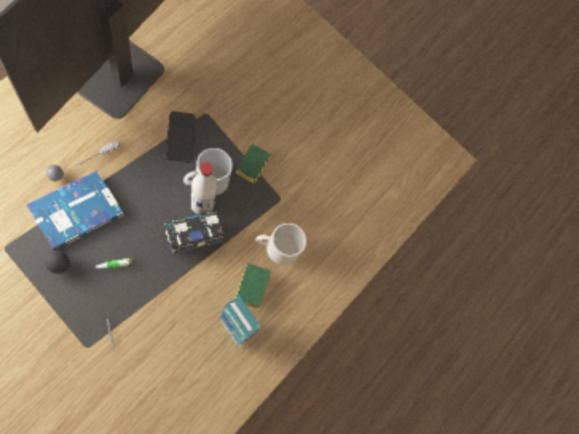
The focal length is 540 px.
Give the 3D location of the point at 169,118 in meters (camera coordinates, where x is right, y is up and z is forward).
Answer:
(-0.328, 0.262, 1.530)

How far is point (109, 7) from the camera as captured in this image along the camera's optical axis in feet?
4.249

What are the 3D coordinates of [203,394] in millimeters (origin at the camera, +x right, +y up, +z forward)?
(-213, -444, 1295)

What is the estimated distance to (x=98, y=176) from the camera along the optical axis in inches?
55.72

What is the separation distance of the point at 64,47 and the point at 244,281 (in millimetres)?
672

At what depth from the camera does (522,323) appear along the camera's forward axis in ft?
8.430

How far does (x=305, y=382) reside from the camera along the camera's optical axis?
2268 mm

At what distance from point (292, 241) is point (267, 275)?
0.133 meters

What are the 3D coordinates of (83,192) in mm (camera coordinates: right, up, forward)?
(-523, 57, 1393)

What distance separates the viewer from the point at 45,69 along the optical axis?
1.218 metres

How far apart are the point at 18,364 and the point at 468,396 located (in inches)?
75.45

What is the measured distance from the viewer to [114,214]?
54.64 inches

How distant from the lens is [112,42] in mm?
1355

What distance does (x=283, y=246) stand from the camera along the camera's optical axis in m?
1.469

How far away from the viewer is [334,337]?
2.363 m

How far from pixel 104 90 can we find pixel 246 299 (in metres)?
0.693
